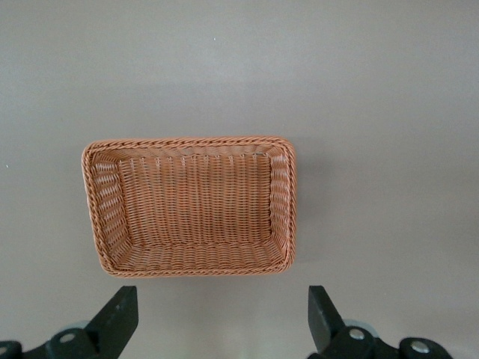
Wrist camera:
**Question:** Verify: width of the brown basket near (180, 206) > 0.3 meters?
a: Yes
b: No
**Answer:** b: No

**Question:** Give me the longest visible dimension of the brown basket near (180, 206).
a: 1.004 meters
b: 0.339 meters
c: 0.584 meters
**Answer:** b: 0.339 meters

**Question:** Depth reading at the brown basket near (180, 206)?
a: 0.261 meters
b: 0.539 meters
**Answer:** b: 0.539 meters

